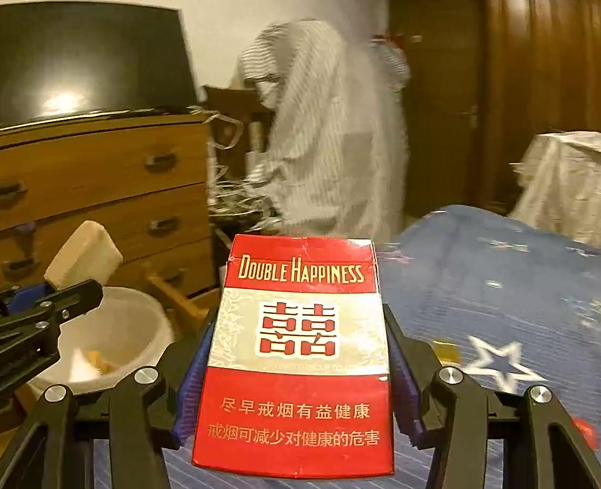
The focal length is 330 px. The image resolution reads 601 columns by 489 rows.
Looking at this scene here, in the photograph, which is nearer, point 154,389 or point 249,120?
point 154,389

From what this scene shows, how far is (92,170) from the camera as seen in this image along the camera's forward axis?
26.18 inches

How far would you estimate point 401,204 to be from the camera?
2.33 meters

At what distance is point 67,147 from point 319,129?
1.03 metres

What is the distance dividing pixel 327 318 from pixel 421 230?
2.835 ft

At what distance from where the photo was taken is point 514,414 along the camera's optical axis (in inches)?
2.42

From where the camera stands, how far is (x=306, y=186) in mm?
1348

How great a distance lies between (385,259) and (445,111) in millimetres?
2084

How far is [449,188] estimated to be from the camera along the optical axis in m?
2.40

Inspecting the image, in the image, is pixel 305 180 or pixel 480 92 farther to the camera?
pixel 480 92

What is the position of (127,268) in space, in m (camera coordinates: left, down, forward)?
(0.485, 0.071, 0.822)

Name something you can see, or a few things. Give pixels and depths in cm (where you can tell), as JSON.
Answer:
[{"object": "sponge", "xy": [84, 254]}, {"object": "white trash bin", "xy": [141, 324], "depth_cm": 49.4}, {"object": "red Double Happiness cigarette pack", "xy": [297, 361], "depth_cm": 8.9}]

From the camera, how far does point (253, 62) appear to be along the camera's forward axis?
4.535 feet

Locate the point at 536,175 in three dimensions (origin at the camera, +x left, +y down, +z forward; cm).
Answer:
(-107.7, -29.9, 117.3)

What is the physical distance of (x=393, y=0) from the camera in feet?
7.03

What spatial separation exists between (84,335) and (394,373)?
0.57 m

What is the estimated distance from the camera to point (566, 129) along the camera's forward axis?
4.450ft

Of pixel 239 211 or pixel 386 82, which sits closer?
pixel 239 211
